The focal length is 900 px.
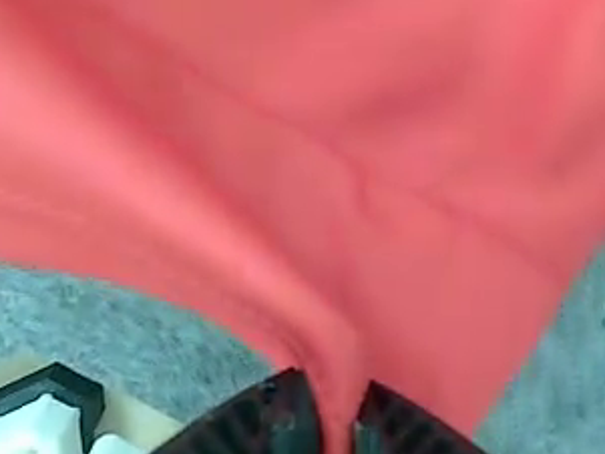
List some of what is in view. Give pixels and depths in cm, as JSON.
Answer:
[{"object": "red shirt", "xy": [294, 31], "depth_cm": 17.7}]

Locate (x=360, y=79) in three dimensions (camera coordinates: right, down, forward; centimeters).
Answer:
(1.1, -2.9, 17.7)

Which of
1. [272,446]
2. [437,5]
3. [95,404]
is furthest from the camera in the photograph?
[95,404]

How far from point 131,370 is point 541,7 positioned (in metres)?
0.131

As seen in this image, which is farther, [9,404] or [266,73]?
[9,404]

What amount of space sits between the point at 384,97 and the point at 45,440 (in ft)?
0.394

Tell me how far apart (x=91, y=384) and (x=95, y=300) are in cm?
2.7

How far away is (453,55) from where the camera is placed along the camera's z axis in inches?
6.91

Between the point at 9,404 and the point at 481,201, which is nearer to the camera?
the point at 481,201

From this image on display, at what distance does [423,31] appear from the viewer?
0.175 m

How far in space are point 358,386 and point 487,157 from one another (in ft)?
0.200

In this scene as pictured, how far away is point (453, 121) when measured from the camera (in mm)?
177

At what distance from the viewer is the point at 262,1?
0.176 m

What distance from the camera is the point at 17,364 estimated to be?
0.233m

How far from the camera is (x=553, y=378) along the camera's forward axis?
22.0cm

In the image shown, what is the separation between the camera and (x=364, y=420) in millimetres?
127

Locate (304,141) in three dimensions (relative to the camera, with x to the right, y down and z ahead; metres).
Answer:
(0.000, -0.017, 0.178)

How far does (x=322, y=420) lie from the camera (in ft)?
0.440
